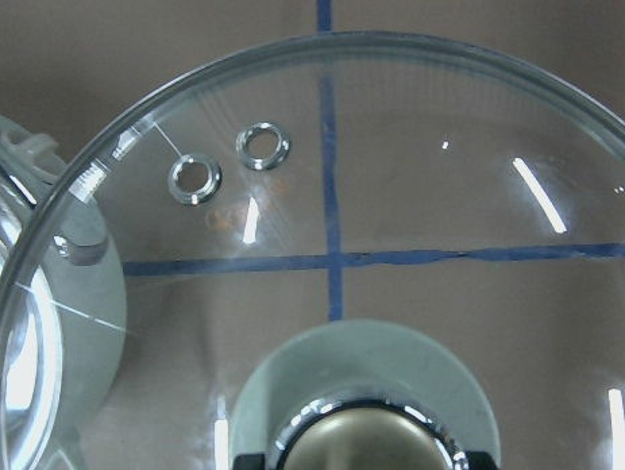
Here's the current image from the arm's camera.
At what distance from the camera does the surface at (111, 439) appear, in centimetres? Digits only.
36.8
How far does the surface at (330, 192) lie from the point of view of this shot, in centimetres? Digits only.
42.4
quick q: the surface at (406, 349) under 34 cm from the cam? Return a boolean.
True
From where the camera is, is the surface at (355, 395) the more distant one compared to the surface at (185, 405)? Return a boolean.
False
Can you tell how far the surface at (65, 83) is from the camera, in centimetres? Digits only.
41.8
Find the depth of the surface at (517, 389). I need it in centimetres. Digits only.
45.4
dist the surface at (65, 83) to the surface at (355, 395), in centimetres? Digits only.
35.5
